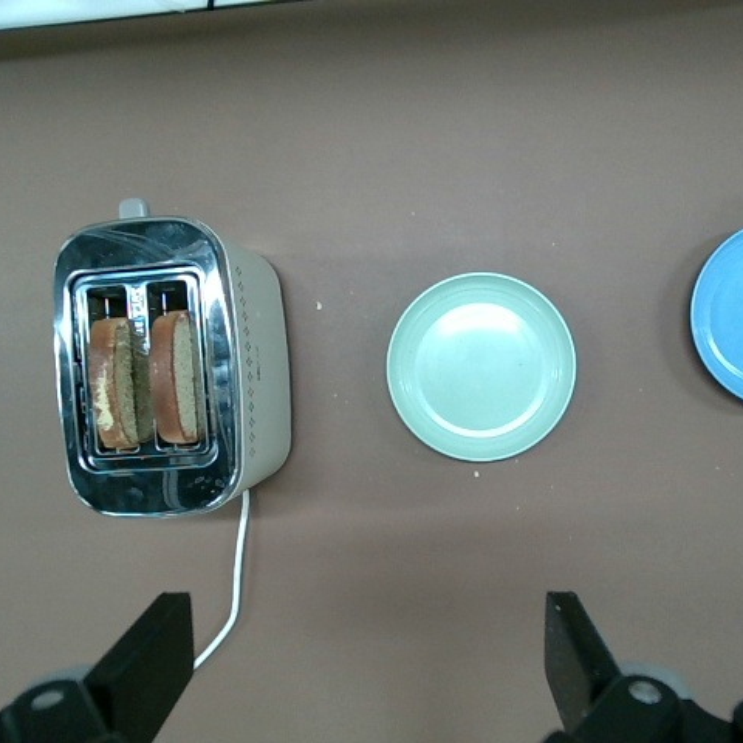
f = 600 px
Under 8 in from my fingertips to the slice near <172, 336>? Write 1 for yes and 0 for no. 0
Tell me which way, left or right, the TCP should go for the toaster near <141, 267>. left
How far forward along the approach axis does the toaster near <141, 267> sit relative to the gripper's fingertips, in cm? 33.4
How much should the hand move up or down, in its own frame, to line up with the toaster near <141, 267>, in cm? up by 12.5
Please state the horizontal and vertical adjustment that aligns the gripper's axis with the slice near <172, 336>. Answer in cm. left by 17.0; up by 6.8
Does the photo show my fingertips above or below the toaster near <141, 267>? below
